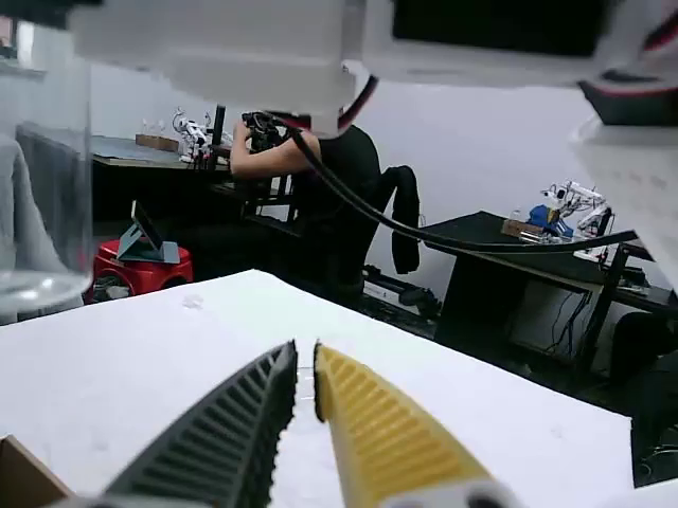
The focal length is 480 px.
how far is it the surface at column 5, row 357 to the surface at column 494, row 133
Use a full sentence.
=> The surface at column 5, row 357 and the surface at column 494, row 133 sit about 81.7 in from each other.
Figure out the depth difference between the surface at column 494, row 133 and the closer surface at column 286, row 318
Use a full sentence.
=> The surface at column 494, row 133 sits deeper in the scene than the surface at column 286, row 318, by 58.2 in.
What's the range from the camera to the surface at column 238, row 323? Use a full sentence.
=> From the lens, the surface at column 238, row 323 is about 25.0 in away.
For this image, is the surface at column 325, row 337 less than 10 in away from the camera?
=> No.
Okay, the surface at column 180, row 470 versus the surface at column 219, row 293: which one's closer to the camera? Use a full sentence.
=> Comparing how far the surface at column 180, row 470 and the surface at column 219, row 293 are from the camera, the nearer is the surface at column 180, row 470.
Along the viewing direction, how far away is the surface at column 5, row 357? Use a full sentence.
=> Relative to the camera, the surface at column 5, row 357 sits at a depth of 18.5 in.
how far is it the surface at column 325, row 337 to the surface at column 238, row 323
Use a full sentence.
=> In the real scene, the surface at column 325, row 337 and the surface at column 238, row 323 are separated by 4.6 in, point to point.
